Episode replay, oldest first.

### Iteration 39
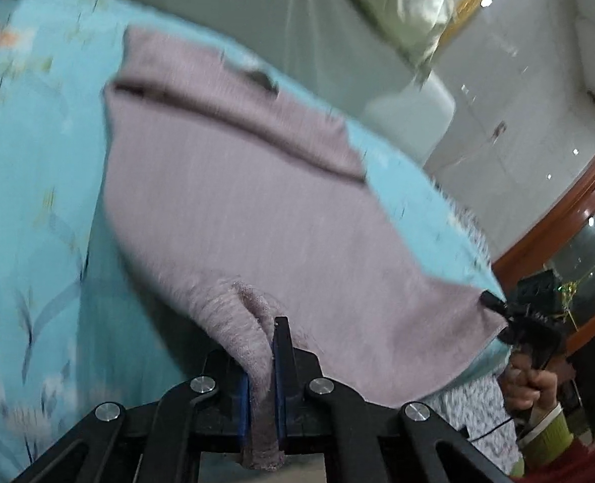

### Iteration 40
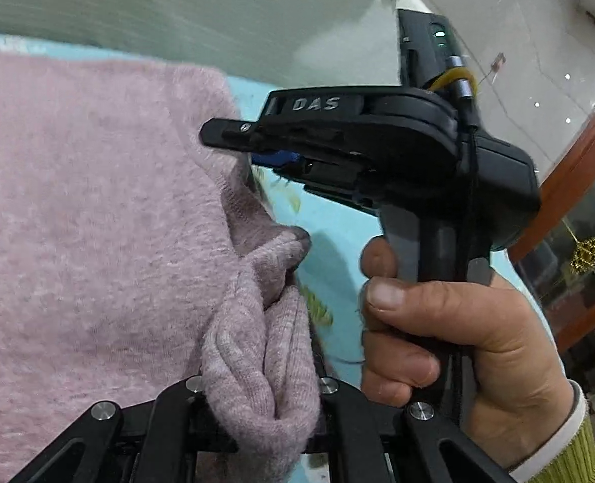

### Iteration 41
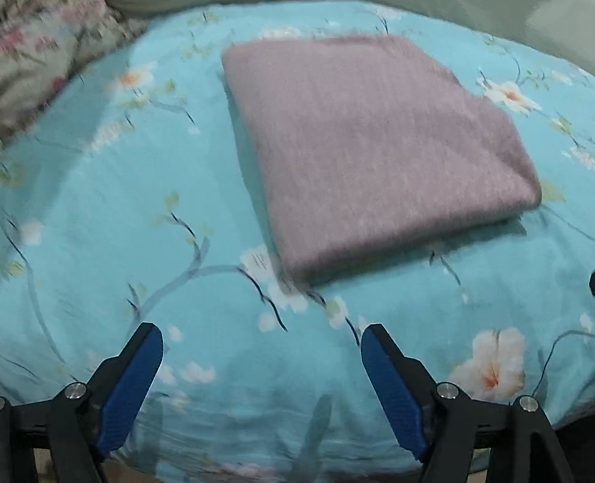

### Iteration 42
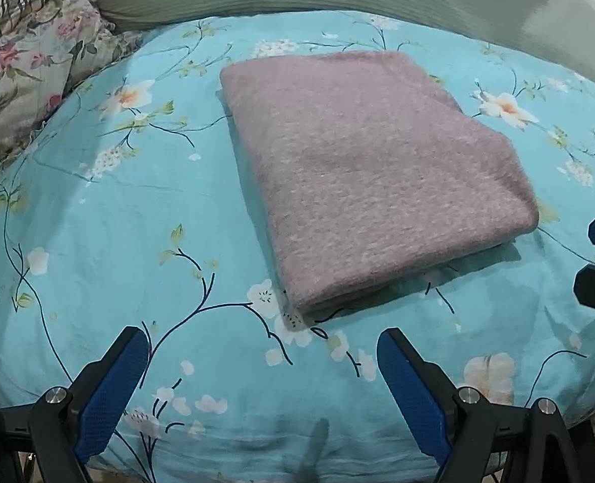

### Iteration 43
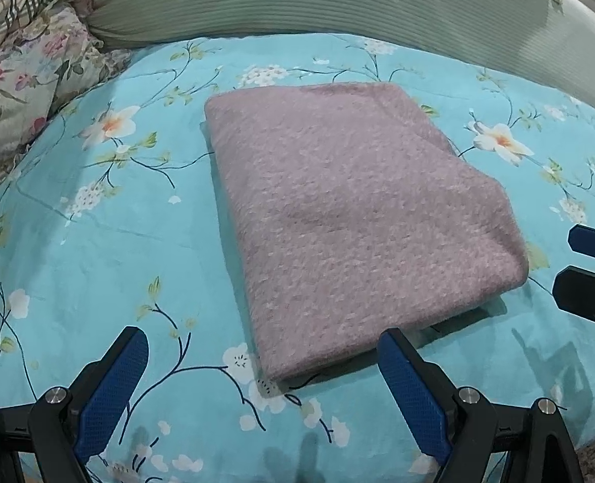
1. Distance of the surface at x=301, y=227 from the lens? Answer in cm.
That's 22.0 cm.
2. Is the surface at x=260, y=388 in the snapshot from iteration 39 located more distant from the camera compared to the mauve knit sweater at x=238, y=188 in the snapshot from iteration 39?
No.
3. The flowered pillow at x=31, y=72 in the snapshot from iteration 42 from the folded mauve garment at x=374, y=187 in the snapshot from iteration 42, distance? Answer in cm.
My estimate is 56.0 cm.
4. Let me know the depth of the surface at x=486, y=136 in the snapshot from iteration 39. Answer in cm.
About 141.6 cm from the camera.
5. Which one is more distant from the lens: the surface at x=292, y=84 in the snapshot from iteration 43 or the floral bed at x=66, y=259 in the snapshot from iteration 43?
I'd go with the surface at x=292, y=84 in the snapshot from iteration 43.
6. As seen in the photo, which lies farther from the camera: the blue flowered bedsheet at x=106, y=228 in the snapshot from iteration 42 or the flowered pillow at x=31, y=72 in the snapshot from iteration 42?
The flowered pillow lies farther out.
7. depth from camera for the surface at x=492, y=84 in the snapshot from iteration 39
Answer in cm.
Estimated at 115.6 cm.
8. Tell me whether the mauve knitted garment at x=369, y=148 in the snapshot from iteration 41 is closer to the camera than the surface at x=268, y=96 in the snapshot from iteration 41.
Yes.
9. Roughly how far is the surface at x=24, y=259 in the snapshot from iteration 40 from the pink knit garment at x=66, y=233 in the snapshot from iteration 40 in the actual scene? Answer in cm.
roughly 2.8 cm
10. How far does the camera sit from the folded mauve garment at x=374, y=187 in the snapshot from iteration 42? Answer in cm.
It's roughly 21.9 cm from the lens.
